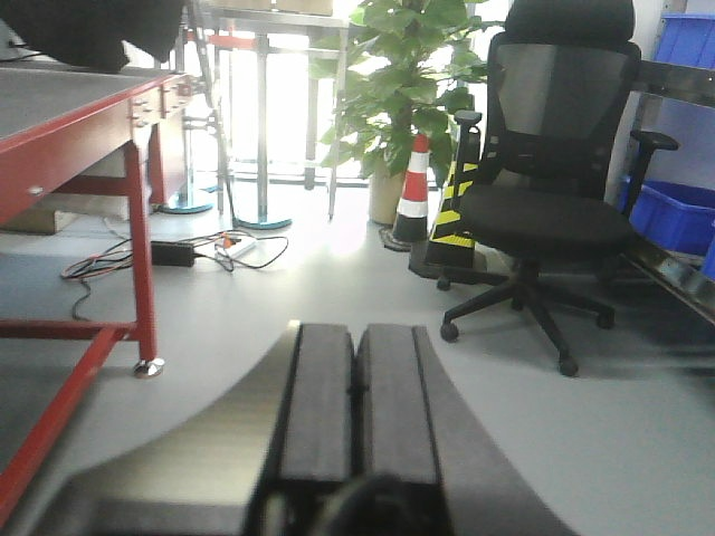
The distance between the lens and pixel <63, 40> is 152.7 centimeters.
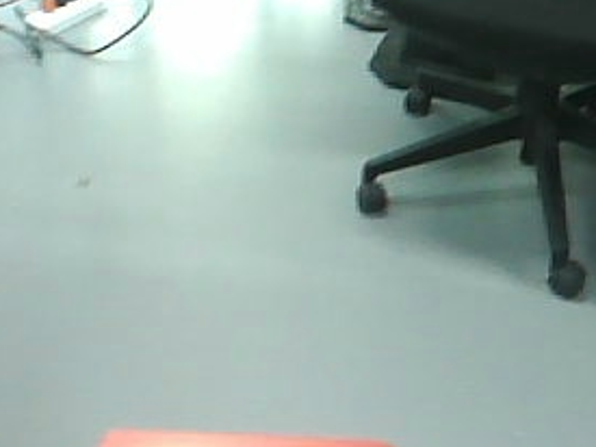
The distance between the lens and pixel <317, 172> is 199.9 centimeters.
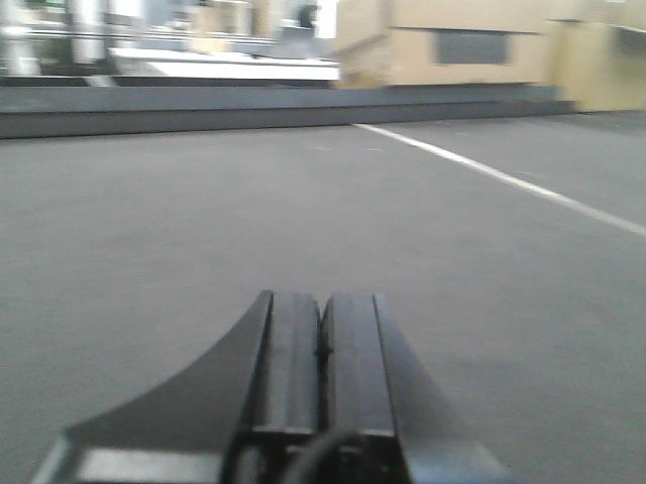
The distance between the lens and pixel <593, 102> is 140.9 centimeters.
